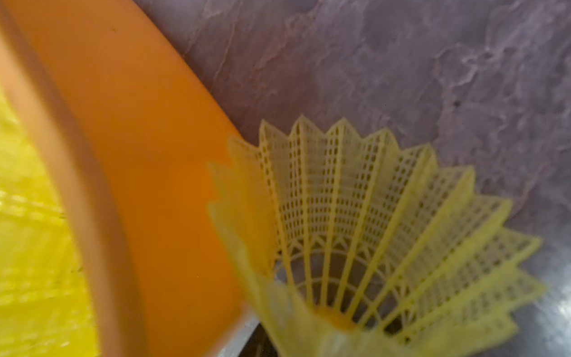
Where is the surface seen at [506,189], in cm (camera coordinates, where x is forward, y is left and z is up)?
(7.4, -5.9, -0.3)

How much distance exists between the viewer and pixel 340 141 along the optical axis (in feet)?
0.303

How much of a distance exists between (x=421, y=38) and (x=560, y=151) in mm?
44

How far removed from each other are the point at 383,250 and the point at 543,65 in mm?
62

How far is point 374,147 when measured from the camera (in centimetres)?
8.9

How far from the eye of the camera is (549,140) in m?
0.068

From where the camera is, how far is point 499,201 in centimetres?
7.5

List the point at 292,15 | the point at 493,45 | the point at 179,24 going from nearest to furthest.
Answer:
the point at 493,45, the point at 292,15, the point at 179,24

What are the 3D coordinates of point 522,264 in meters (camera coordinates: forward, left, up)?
(0.074, -0.063, -0.021)

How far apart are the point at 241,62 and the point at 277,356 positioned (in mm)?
89

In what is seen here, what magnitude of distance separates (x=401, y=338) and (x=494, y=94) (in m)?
0.069

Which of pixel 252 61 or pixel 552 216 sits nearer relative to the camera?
pixel 552 216

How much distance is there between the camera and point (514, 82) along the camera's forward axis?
0.070m

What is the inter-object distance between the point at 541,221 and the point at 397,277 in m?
0.041

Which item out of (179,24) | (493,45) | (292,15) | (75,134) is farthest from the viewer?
(179,24)

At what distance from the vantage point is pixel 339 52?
92 millimetres

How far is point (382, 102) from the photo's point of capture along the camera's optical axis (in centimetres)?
8.7

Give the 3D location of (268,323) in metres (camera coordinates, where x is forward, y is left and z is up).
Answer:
(0.072, 0.003, -0.031)

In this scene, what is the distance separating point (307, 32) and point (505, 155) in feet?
0.221

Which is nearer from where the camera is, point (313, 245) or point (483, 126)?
point (483, 126)

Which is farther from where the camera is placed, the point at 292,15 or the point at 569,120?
the point at 292,15

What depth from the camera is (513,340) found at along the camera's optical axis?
0.255 ft

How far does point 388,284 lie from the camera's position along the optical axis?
0.091m
